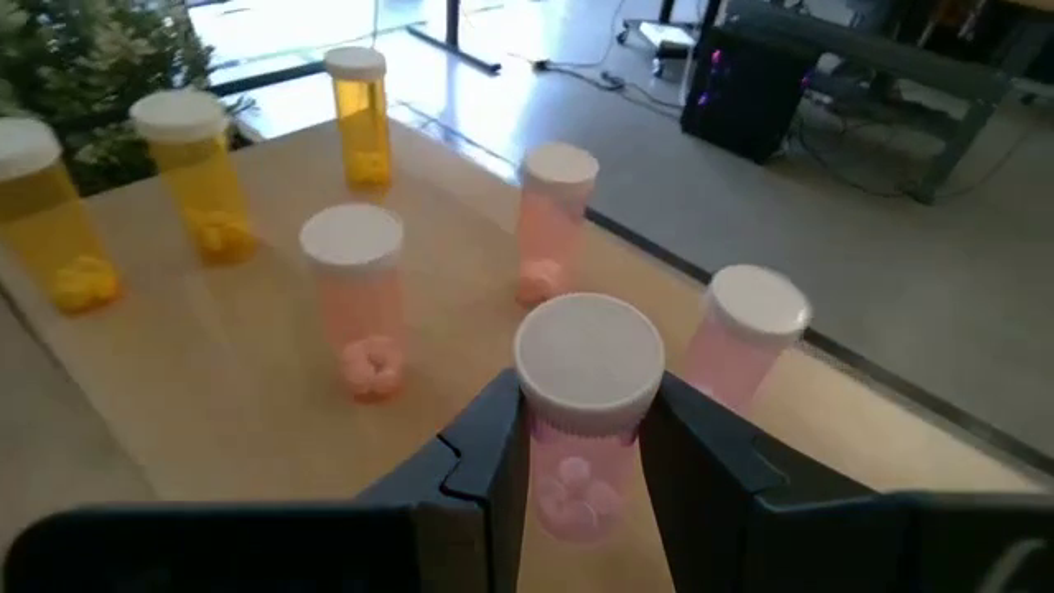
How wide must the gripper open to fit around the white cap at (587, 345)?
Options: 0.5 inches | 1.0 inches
1.0 inches

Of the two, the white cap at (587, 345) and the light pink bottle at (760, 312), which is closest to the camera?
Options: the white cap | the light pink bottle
the white cap

